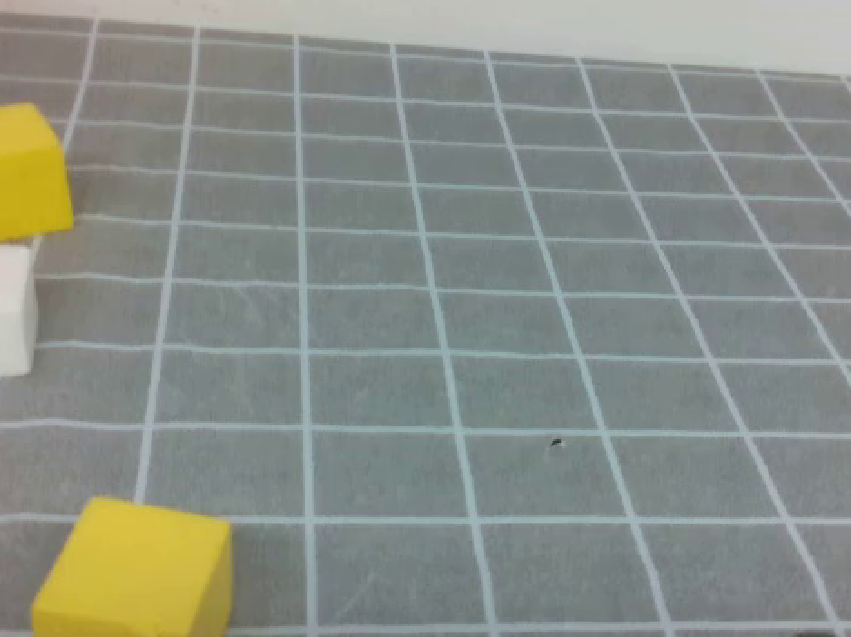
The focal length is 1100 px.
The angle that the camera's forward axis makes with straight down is 53 deg.
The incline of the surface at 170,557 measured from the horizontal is 0 deg.
